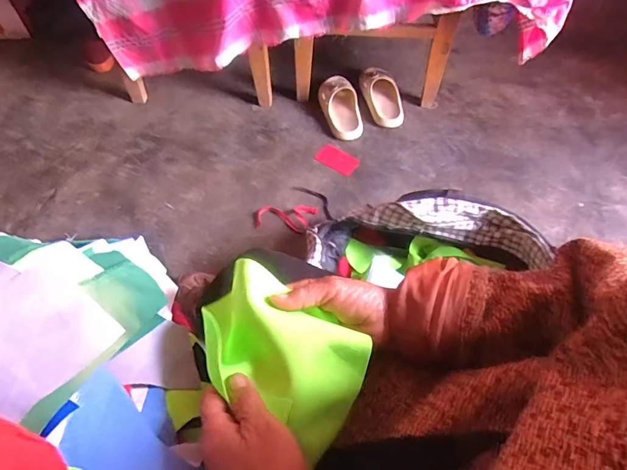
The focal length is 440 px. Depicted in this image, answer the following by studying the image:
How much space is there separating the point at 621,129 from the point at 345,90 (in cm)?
74.9

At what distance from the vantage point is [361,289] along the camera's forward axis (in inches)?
15.51

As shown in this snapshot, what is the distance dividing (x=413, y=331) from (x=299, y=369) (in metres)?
0.103

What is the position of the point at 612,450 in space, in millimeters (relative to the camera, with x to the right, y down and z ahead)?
(133, 96, 194)

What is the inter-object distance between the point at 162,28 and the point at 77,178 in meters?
0.405

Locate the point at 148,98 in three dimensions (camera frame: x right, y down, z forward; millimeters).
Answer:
(-439, -366, 1176)

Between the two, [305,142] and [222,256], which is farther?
[305,142]

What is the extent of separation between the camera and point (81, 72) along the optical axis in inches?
50.26

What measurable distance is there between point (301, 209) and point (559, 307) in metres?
0.698

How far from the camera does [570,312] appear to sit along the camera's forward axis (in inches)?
13.74

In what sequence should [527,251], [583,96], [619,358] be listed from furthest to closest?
[583,96] → [527,251] → [619,358]

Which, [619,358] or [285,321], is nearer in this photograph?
[619,358]

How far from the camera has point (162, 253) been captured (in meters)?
0.960

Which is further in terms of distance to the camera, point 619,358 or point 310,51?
point 310,51

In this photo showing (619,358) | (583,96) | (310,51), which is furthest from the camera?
(583,96)

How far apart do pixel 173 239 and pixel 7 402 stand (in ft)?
2.367

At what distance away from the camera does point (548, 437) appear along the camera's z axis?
0.231 meters

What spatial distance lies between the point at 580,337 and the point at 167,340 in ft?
1.042

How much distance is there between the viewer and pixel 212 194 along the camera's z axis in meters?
1.034

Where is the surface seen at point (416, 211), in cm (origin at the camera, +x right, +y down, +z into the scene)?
(18.3, -4.3, 77.4)

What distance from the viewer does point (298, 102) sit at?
3.917ft

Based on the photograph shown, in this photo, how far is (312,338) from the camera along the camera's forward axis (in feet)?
1.184

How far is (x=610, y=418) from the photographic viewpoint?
0.686ft
